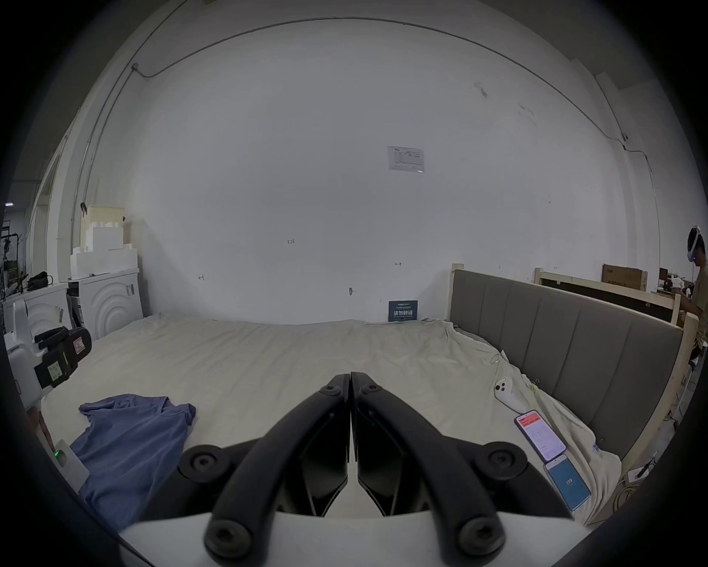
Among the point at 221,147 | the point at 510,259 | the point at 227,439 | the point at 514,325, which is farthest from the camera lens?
the point at 510,259

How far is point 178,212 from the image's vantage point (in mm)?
1046

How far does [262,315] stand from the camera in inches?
46.35

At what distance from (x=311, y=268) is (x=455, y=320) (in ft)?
2.762

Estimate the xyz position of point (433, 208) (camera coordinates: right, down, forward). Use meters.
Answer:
(0.467, -0.451, 1.137)

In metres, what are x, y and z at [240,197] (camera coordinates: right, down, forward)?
(-0.681, -0.519, 1.067)

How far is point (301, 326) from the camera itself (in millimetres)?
1085

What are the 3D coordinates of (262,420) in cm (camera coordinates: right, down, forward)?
(-22.4, 33.2, 41.1)

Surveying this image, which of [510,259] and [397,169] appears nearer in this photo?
[397,169]

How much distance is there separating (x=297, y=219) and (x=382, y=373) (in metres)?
0.907

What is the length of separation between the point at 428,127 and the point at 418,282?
40.01 inches

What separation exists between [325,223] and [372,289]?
457 mm

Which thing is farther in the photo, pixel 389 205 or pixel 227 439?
pixel 389 205

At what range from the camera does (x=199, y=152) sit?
38.70 inches

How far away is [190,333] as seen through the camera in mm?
849

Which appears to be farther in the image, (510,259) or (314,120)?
(510,259)

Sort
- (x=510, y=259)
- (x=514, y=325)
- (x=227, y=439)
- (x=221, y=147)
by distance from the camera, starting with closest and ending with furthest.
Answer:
(x=227, y=439) → (x=514, y=325) → (x=221, y=147) → (x=510, y=259)

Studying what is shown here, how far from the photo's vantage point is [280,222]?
1.108m

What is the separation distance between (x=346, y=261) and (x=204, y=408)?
0.957 meters

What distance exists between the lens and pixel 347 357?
0.753m

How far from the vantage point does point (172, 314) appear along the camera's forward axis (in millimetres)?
1086

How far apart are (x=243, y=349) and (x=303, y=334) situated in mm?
302

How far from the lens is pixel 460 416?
16.04 inches
